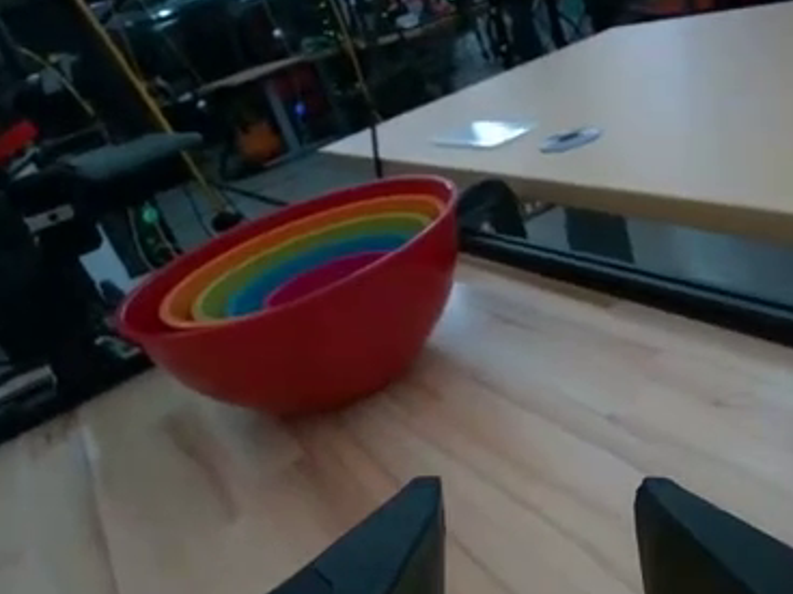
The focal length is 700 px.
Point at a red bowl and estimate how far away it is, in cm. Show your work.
Position in the image: (294, 358)
Endpoints: (151, 358), (453, 262)
Apparent size = sqrt((453 - 151)**2 + (358 - 262)**2) = 317 px
Actual size ~ 20.5 cm
Distance = focal length * actual size / apparent size = 700 * 20.5 / 317 = 45.3 cm
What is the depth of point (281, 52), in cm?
453.1
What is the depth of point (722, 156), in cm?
63.4
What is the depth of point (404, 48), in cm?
439.5
